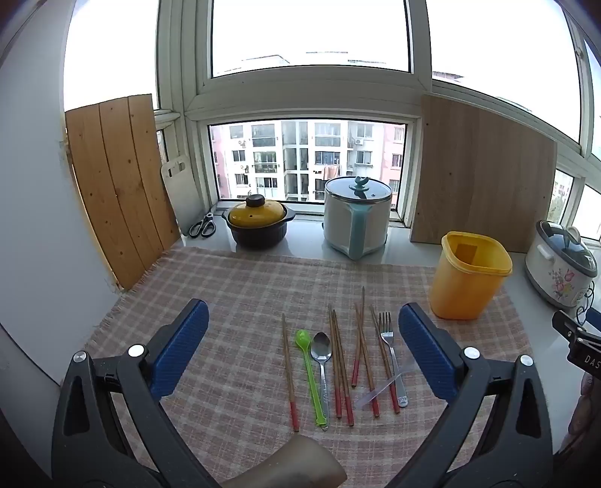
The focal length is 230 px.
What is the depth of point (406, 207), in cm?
66.0
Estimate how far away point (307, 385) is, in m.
0.291
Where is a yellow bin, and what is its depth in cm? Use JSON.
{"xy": [462, 292], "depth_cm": 32.0}
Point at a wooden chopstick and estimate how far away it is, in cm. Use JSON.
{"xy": [284, 332], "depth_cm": 37.3}
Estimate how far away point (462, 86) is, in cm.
45.8
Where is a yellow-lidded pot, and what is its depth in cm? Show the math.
Position in the image: (257, 212)
Endpoints: (230, 211), (284, 211)
Size in pixels = 284 - 230 = 54 px
True size ≈ 14.3 cm
Distance from the camera = focal length * true size / size in pixels = 230 * 14.3 / 54 = 60.9 cm
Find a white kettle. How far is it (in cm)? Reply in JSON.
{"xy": [357, 204], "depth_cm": 48.2}
